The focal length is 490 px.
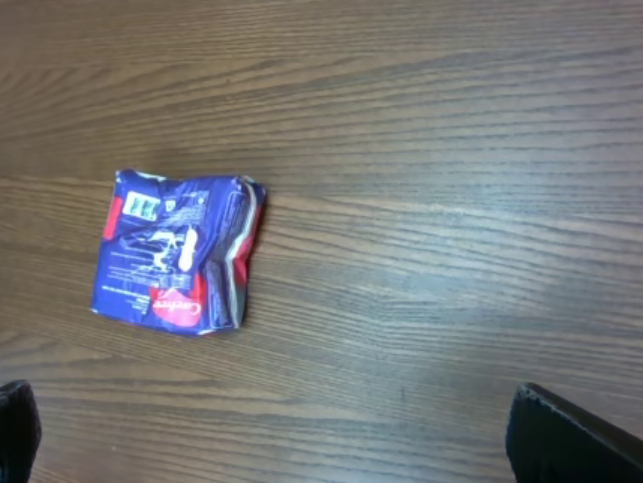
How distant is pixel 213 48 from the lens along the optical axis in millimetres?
445

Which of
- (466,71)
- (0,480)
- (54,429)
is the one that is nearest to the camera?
(0,480)

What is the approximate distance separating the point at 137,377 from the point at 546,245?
0.353 m

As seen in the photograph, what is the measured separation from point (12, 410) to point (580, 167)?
1.208ft

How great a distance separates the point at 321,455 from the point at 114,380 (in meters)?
0.202

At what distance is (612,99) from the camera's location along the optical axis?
0.354 meters

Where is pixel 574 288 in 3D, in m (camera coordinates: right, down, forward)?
(0.169, 0.032, 0.347)

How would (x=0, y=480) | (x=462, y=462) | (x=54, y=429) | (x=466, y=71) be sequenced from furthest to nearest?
(x=54, y=429), (x=466, y=71), (x=462, y=462), (x=0, y=480)

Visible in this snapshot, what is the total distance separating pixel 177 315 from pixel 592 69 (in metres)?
0.349

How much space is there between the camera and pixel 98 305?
381 mm

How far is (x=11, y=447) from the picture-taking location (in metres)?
0.081

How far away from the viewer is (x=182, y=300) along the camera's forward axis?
1.191 ft

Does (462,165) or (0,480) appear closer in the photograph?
(0,480)

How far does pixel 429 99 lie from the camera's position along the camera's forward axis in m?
0.387

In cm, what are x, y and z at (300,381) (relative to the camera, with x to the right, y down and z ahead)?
(-1.8, 11.1, 38.9)

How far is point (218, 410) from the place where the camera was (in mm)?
405

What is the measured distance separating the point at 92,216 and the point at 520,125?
389 mm

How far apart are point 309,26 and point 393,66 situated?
8.6 cm

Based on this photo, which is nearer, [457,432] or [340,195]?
[457,432]

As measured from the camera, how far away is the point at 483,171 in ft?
1.216

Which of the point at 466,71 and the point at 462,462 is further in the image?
the point at 466,71

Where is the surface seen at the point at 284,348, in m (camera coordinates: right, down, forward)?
(-0.031, 0.087, 0.395)

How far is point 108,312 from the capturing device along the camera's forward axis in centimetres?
37.8
